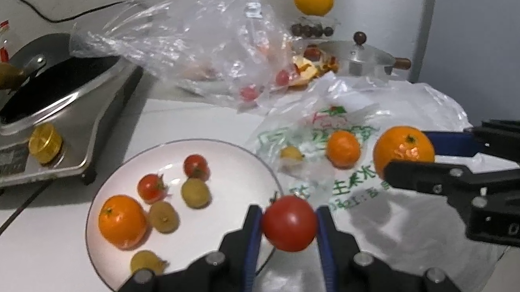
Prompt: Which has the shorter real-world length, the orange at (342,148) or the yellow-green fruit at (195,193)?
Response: the yellow-green fruit

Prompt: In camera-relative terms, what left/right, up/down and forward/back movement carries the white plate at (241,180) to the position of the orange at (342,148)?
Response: 10.4 cm to the right, 3.1 cm up, 2.9 cm forward

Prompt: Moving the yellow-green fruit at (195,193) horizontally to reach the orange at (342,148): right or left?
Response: right

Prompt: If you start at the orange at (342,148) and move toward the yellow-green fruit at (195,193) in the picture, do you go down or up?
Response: down

